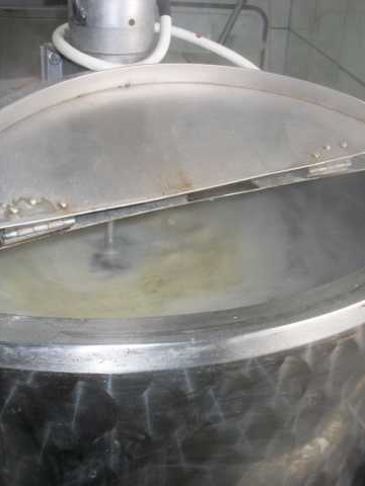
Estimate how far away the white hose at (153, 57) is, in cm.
68.1
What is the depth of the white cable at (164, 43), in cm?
68.1
